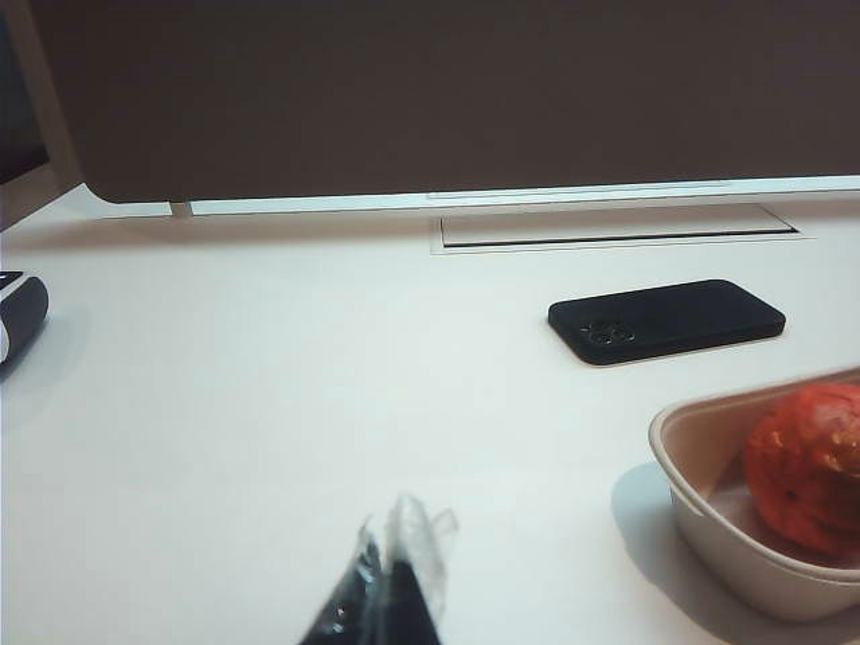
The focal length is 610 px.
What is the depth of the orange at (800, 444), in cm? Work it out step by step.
True size ≈ 7.1 cm
Edge pixels: (800, 386), (800, 546)
Size in pixels = 546 - 386 = 160 px
Distance = focal length × true size / size in pixels = 610 × 7.1 / 160 = 27.1 cm
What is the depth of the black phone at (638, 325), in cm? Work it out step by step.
True size ≈ 17.0 cm
Edge pixels: (560, 337), (770, 305)
Size in pixels = √((770 - 560)² + (337 - 305)²) = 212 px
Distance = focal length × true size / size in pixels = 610 × 17.0 / 212 = 48.9 cm
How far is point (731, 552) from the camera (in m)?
0.242
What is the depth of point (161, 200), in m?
0.720
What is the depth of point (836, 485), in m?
0.249
